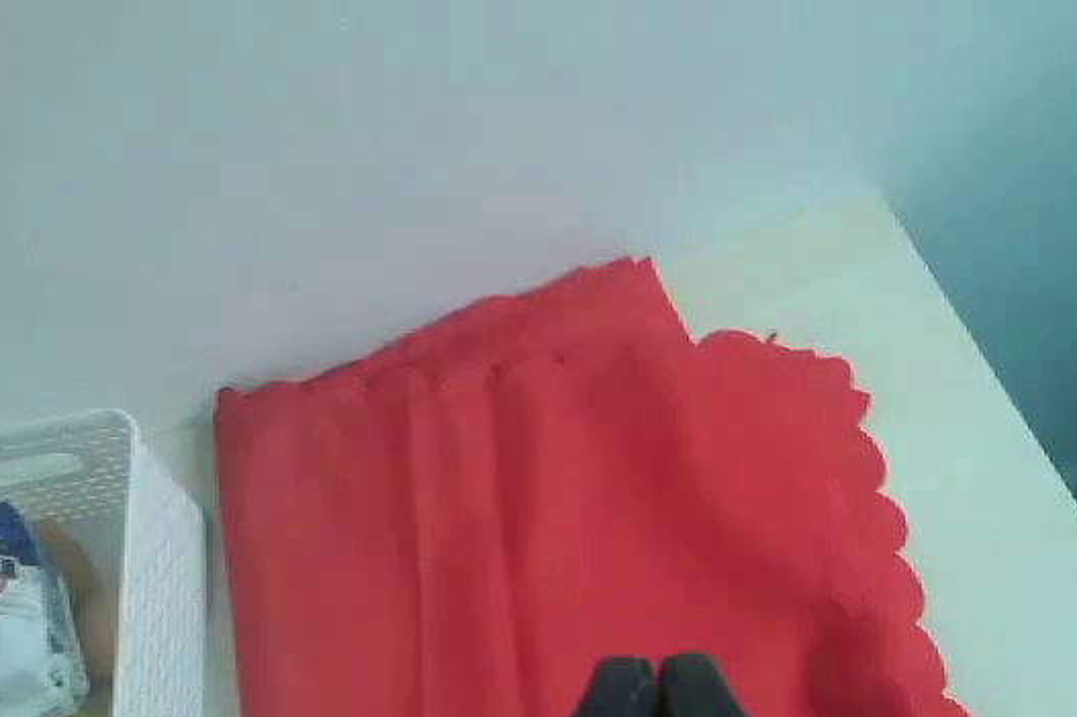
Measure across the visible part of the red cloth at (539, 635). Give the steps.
True size ≈ 32.8 cm
Edges: (238, 665), (922, 597)
Size in the image = √((922 − 238)² + (665 − 597)²) = 687 px
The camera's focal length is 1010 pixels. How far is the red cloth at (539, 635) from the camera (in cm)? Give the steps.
Depth = focal length × true size / size in the image = 1010 × 32.8 / 687 = 48.2 cm
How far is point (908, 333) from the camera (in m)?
0.550
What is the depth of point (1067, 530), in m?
0.494
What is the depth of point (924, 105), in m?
0.538
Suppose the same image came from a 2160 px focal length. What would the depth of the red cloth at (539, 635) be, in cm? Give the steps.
Depth = focal length × true size / size in the image = 2160 × 32.8 / 687 = 103.1 cm
